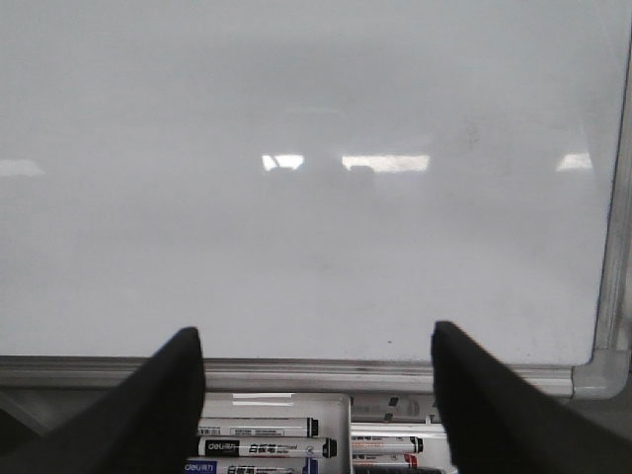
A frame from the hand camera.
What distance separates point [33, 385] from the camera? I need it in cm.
About 28.6 cm
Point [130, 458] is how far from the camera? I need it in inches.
About 2.8 in
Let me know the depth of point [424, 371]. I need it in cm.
About 28.9 cm
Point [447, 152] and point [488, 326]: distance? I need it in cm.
About 10.5 cm
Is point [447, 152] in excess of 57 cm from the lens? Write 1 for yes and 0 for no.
0
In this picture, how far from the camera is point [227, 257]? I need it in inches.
About 10.8 in
